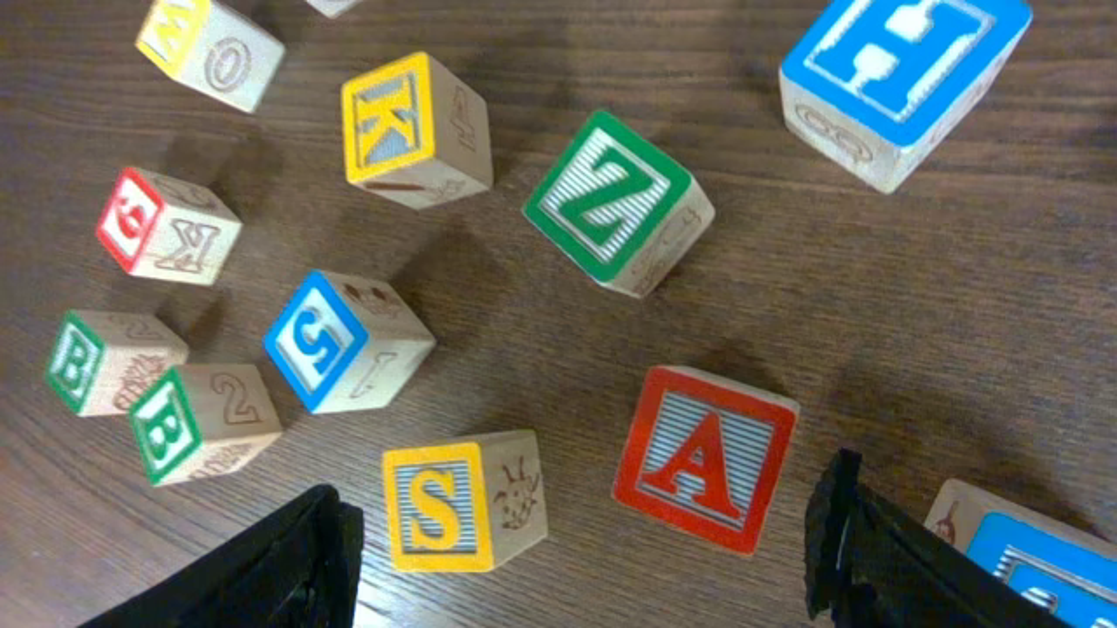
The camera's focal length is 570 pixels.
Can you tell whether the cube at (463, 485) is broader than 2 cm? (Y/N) Y
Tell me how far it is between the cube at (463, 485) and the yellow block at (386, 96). Roughly 10.6 cm
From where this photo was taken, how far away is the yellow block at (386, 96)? Roughly 15.6 cm
